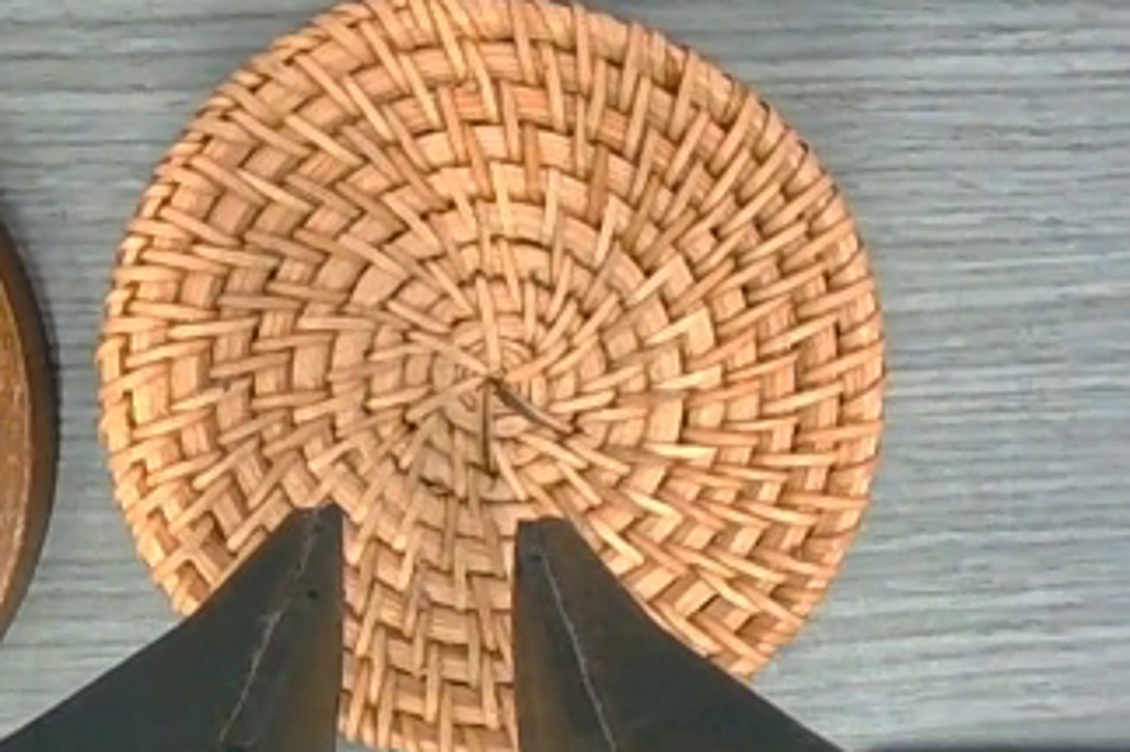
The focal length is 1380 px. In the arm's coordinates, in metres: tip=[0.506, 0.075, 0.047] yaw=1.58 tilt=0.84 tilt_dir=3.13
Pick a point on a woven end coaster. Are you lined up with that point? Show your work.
Woven end coaster: at (495, 369)
Going straight down, the gripper lands at: (422, 516)
Offset right in the image ≈ 0.009 m
Offset up in the image ≈ 0.019 m
Image right, in the arm's axes = (cos(yaw), sin(yaw)) = (cos(1.58), sin(1.58)) = (-0.009, 1.000)
Image up, in the arm's axes = (-sin(yaw), cos(yaw)) = (-1.000, -0.009)
Move = offset right × image right + offset up × image up = 0.009 × (-0.009, 1.000) + 0.019 × (-1.000, -0.009) = (-0.019, 0.009) m
New position = tip + move = (0.506, 0.075) + (-0.019, 0.009) = (0.487, 0.084) m
Length of the move = √((-0.019)² + 0.009²) = 0.021 m
Lined up (within 0.02 m)? 0.021 ≥ 0.02, so no
